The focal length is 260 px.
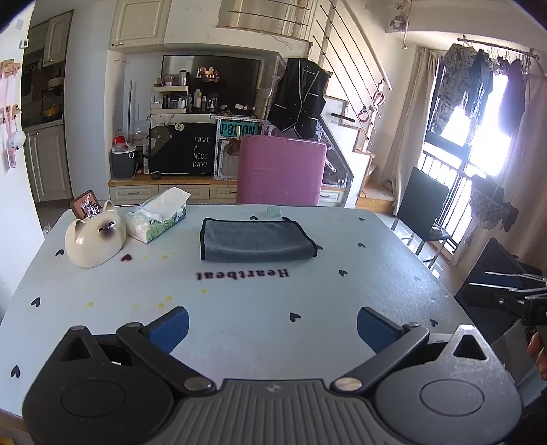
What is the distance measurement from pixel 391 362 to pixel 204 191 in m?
2.380

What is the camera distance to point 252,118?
2053 millimetres

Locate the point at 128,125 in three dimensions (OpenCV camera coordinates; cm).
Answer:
(-144.3, -124.4, 204.3)

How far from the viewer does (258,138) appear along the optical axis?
1894mm

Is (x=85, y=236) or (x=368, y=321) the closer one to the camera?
(x=368, y=321)

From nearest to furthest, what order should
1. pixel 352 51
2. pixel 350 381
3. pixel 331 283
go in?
pixel 350 381 → pixel 331 283 → pixel 352 51

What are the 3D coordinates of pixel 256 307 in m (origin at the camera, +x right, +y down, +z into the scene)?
(-0.032, 0.119, 0.517)

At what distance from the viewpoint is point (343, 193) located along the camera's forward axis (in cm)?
268.2

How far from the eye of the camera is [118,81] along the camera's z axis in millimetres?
1657

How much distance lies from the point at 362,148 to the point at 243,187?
1336 mm

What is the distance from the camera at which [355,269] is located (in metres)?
0.678

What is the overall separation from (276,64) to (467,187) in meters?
2.277

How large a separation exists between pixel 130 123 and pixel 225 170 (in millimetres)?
1153

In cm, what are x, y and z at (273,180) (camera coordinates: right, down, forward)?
(0.5, -58.5, 210.3)

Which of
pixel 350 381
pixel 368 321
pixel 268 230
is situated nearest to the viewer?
pixel 350 381

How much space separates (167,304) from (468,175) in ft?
9.808

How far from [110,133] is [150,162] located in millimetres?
511

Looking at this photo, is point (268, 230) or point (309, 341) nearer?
point (309, 341)

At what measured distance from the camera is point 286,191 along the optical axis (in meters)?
2.198

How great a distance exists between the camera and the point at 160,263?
57.1cm

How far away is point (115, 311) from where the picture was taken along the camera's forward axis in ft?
1.416

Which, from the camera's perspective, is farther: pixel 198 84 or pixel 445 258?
pixel 445 258

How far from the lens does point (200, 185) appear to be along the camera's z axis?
2.228 meters
